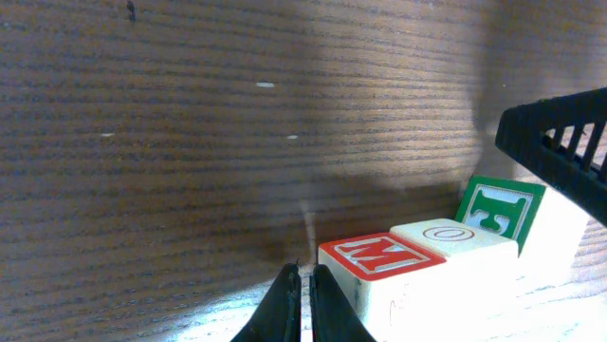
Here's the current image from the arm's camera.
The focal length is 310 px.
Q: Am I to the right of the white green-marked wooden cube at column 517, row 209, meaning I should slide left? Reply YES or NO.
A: NO
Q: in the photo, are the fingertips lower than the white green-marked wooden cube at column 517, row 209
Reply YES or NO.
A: YES.
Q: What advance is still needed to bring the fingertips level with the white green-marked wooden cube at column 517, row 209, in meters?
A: Roughly 0.021 meters ahead of the tips.
